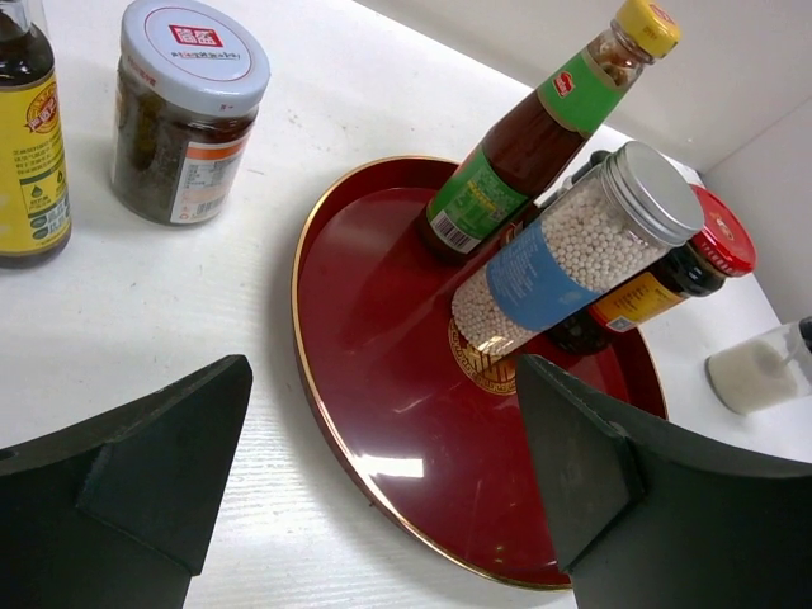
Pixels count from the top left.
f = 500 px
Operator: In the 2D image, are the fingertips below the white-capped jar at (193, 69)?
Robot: Yes
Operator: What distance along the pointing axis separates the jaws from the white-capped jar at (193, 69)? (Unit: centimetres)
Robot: 12.5 cm
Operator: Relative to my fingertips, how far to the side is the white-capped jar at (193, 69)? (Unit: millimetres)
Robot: Left: 80 mm
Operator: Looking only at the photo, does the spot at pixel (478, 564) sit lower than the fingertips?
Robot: Yes
